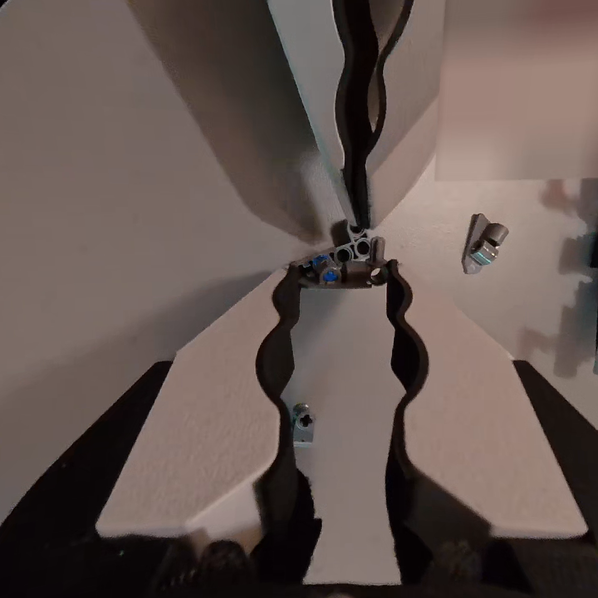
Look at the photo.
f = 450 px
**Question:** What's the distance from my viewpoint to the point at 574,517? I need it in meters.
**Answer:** 0.059

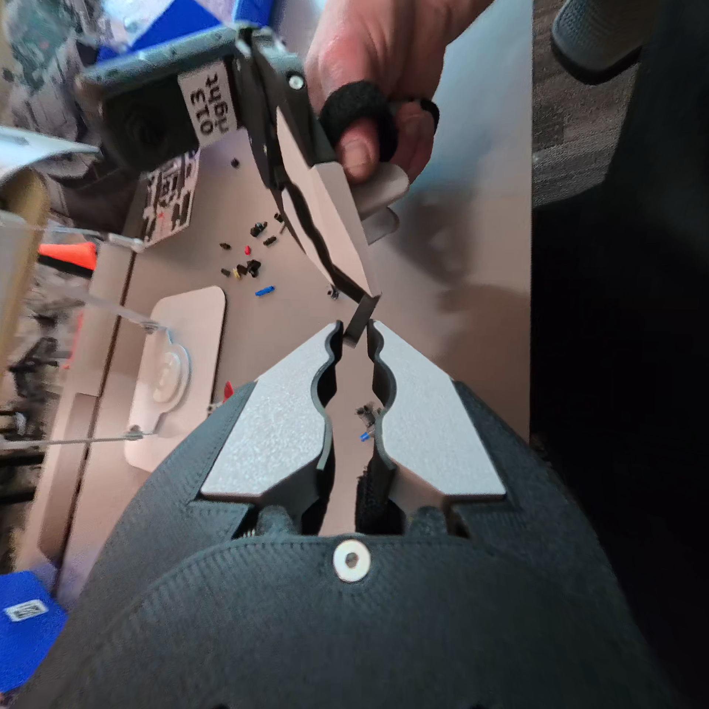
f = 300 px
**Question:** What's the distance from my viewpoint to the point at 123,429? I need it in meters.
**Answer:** 0.415

